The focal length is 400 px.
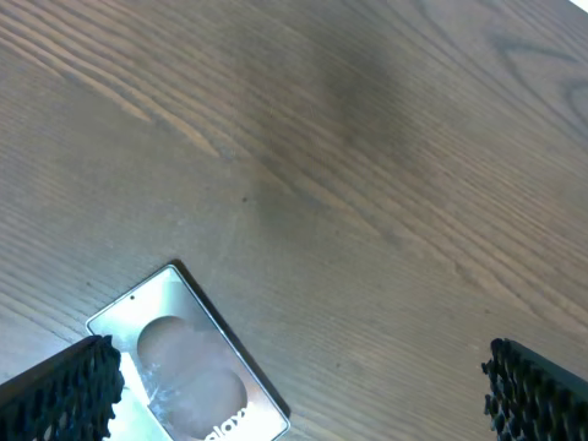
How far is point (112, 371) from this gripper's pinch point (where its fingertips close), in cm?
4.9

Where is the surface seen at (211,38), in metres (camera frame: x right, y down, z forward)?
(-0.072, -0.160, 0.351)

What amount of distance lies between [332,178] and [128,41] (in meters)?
0.208

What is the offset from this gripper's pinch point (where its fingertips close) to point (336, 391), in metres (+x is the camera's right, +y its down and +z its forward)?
(0.033, 0.112, 0.243)

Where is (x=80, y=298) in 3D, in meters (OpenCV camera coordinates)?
(-0.163, 0.059, 0.310)

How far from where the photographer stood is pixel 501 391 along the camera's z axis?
0.095m

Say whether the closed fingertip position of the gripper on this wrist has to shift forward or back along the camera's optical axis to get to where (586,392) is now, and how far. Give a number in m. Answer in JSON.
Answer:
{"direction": "back", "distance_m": 0.028}

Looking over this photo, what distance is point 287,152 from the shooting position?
0.353 meters

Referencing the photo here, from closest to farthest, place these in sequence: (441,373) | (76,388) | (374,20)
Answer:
(76,388), (441,373), (374,20)

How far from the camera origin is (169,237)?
327mm

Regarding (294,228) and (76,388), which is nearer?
(76,388)

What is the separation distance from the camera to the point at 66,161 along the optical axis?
31.9 cm

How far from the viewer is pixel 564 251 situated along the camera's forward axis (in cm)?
39.7

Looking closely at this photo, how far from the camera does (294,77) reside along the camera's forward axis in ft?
1.187

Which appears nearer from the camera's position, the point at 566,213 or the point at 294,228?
the point at 294,228

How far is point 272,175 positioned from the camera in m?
0.348

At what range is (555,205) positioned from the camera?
401mm

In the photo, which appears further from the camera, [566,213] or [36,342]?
[566,213]

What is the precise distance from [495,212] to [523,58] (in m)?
0.175

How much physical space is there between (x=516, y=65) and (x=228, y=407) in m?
0.438

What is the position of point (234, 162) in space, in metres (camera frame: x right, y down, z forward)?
(-0.050, -0.050, 0.343)

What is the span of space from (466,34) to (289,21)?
186 millimetres

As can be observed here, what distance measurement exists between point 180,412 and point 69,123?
24.4 cm

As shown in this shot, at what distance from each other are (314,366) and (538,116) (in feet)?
1.132

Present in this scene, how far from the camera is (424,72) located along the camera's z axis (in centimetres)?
38.9

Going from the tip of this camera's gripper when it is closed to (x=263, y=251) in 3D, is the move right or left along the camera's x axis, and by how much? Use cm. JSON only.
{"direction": "left", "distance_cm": 2.8}

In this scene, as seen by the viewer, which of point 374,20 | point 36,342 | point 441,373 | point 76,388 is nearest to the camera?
point 76,388
